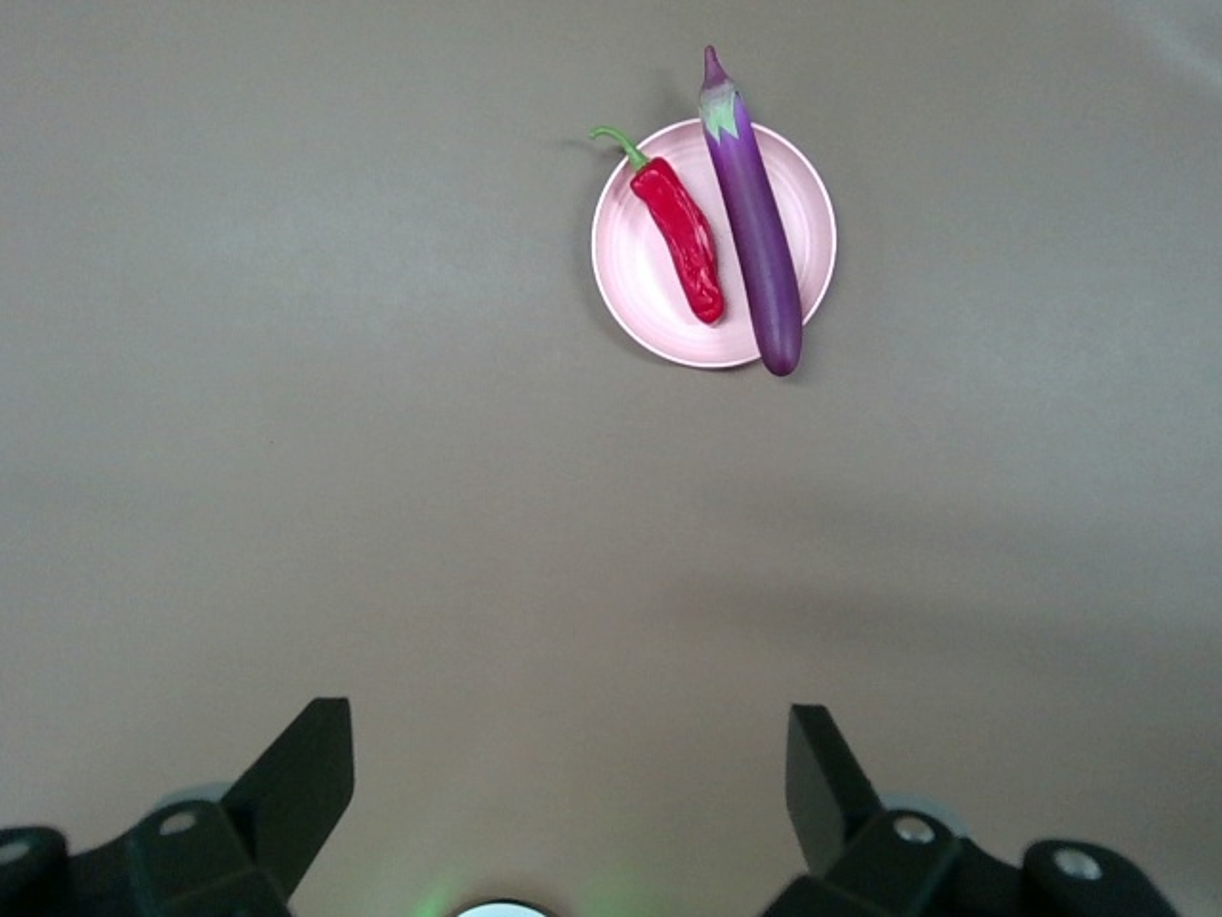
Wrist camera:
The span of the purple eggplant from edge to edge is 1.5 inches.
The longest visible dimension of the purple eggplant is 10.1 inches.
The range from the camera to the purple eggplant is 22.3 inches.
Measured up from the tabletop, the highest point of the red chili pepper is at 1.6 inches.
